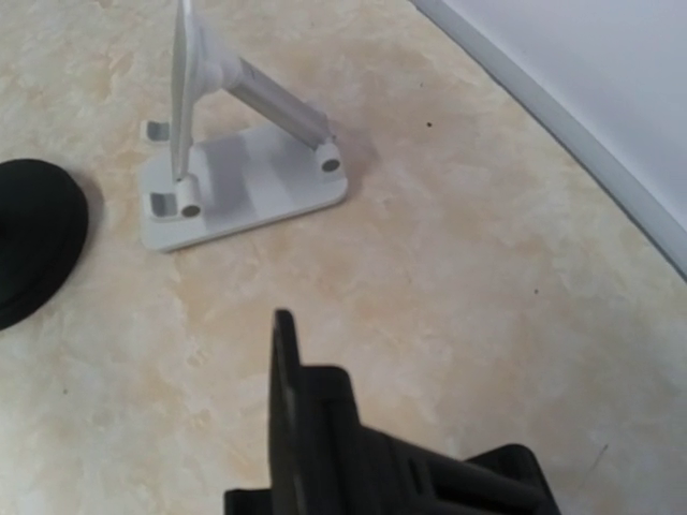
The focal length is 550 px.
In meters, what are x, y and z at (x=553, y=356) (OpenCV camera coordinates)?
(0.094, 0.043, 0.227)

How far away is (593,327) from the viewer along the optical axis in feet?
0.760

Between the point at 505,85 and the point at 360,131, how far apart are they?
101 mm

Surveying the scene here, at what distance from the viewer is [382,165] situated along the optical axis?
0.953ft

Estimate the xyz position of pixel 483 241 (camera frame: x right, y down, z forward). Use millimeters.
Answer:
(70, -8, 260)

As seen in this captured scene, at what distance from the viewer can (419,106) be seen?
12.23 inches

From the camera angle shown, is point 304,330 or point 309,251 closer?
point 304,330

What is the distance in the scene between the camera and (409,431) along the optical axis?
0.717 feet

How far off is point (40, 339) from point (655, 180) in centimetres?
33.5

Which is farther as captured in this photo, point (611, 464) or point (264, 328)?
point (264, 328)

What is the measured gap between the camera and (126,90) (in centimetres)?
34.9

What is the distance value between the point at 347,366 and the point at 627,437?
123mm

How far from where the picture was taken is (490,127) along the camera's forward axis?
0.297 m

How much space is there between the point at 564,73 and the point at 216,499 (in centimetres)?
29.5

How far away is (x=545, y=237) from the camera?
0.845 ft

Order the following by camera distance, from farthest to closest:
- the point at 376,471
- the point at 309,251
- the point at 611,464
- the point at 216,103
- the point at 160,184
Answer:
the point at 216,103 → the point at 160,184 → the point at 309,251 → the point at 611,464 → the point at 376,471

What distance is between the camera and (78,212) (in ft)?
0.934

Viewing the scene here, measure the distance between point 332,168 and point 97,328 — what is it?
14.2 cm

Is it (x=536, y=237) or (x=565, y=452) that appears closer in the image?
(x=565, y=452)

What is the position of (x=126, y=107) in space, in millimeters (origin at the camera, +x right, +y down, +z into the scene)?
(-140, -99, 340)

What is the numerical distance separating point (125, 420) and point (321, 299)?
0.347ft

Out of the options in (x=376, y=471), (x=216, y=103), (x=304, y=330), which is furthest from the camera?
(x=216, y=103)

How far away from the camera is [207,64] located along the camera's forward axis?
201 millimetres
